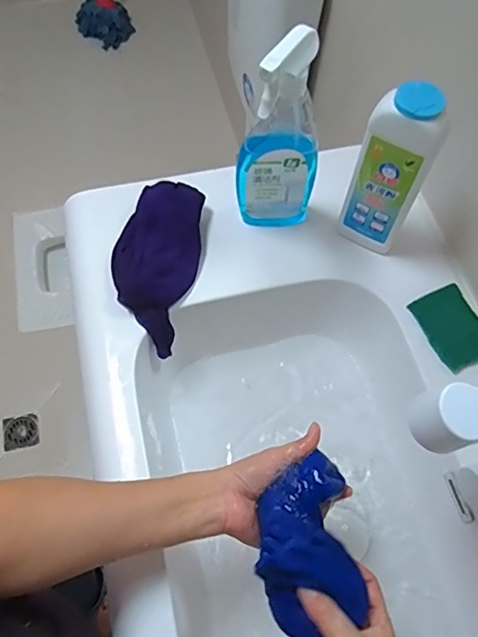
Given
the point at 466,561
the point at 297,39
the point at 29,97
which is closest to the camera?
the point at 297,39

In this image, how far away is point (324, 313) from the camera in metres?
0.735

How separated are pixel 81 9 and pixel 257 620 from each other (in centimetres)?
217.3

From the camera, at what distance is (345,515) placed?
64.0cm

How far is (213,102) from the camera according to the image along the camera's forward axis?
2.131 metres

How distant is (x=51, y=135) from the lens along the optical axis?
2.104 meters

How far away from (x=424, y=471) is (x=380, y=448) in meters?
0.059

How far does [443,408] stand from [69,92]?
7.018 feet

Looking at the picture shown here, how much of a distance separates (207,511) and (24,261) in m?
1.349

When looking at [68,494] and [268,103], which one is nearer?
[68,494]

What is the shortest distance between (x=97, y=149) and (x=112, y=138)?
7.9cm

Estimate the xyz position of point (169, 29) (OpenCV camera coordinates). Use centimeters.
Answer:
(-27.3, -113.6, 205.0)

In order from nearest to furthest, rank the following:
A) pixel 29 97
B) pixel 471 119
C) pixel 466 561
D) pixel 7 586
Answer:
1. pixel 7 586
2. pixel 466 561
3. pixel 471 119
4. pixel 29 97

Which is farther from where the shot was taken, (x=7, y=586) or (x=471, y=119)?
(x=471, y=119)

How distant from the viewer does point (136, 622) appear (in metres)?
0.490

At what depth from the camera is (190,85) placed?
2119 millimetres

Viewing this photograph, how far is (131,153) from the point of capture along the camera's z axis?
2.176m

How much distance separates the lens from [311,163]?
23.99 inches

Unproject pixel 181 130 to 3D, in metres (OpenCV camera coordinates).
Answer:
(-0.236, -0.777, 2.148)

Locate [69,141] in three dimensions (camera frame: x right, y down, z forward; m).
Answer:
(-0.692, -0.724, 2.131)

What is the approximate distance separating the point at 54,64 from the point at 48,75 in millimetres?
49

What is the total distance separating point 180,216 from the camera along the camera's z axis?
2.167ft

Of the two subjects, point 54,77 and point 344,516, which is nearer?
point 344,516
